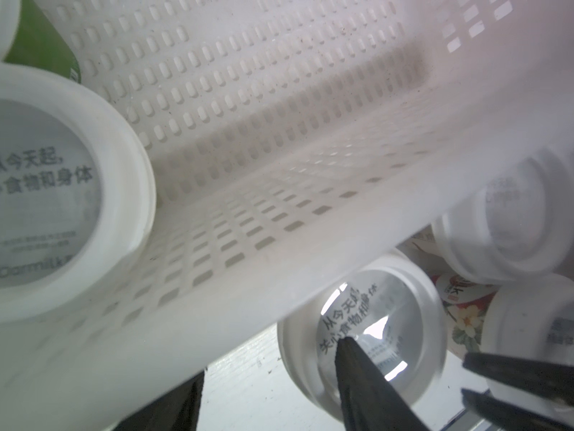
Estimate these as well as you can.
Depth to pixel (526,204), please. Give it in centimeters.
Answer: I'd say 13.1 cm.
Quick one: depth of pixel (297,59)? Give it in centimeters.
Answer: It's about 16.7 cm away.
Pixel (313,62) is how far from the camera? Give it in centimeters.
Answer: Maybe 17.0 cm.
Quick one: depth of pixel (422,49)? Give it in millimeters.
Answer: I'd estimate 193 mm.
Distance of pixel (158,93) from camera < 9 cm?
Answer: No.
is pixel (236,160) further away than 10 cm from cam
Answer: Yes.
